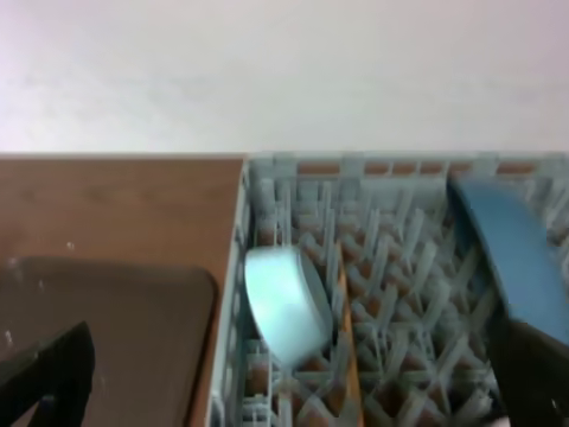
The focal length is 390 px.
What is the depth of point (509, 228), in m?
0.29
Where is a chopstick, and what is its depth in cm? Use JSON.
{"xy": [352, 369], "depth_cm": 7.1}
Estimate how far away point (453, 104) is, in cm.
62.9
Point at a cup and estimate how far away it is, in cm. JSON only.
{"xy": [289, 301], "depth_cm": 33.7}
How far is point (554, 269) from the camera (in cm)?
27.7
